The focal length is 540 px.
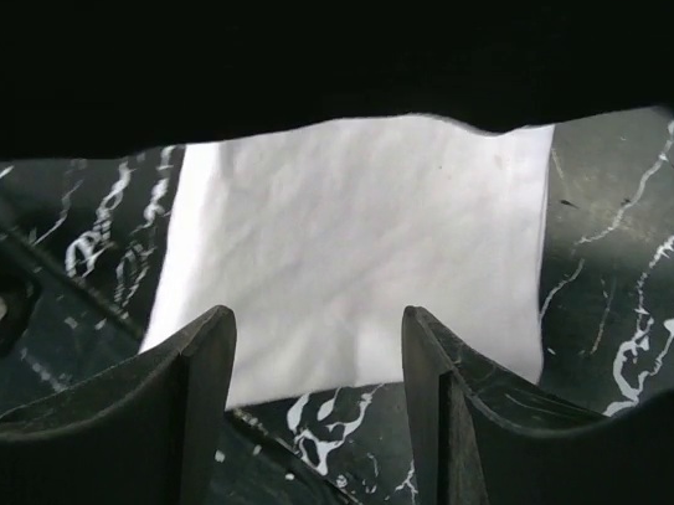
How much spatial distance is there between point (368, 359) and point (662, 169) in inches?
6.88

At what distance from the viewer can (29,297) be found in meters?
0.410

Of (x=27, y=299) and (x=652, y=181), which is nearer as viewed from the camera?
(x=652, y=181)

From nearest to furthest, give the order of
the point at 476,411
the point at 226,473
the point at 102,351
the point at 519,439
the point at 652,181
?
the point at 519,439, the point at 476,411, the point at 652,181, the point at 226,473, the point at 102,351

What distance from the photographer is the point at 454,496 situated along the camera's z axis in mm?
84

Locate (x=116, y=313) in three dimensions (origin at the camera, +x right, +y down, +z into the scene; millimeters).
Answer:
(-155, 43, 380)

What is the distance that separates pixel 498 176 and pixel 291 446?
7.84 inches

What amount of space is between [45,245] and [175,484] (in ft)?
1.203

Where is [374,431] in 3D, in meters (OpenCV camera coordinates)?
(0.021, 0.102, 0.308)

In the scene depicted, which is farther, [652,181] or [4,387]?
[4,387]

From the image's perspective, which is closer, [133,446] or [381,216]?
[133,446]

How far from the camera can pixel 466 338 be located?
28.3cm

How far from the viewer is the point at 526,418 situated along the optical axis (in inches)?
2.74

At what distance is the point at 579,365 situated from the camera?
0.888ft

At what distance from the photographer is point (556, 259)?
275mm

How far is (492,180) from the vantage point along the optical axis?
284 millimetres

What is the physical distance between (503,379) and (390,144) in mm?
210

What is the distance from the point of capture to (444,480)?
0.297 feet

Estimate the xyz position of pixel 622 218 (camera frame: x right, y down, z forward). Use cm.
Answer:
(14.1, -1.7, 26.3)

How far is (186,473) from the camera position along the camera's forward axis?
0.335ft

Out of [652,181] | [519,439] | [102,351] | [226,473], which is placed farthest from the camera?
[102,351]

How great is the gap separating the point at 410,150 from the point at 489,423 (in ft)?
0.766

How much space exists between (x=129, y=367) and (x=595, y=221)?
241 mm
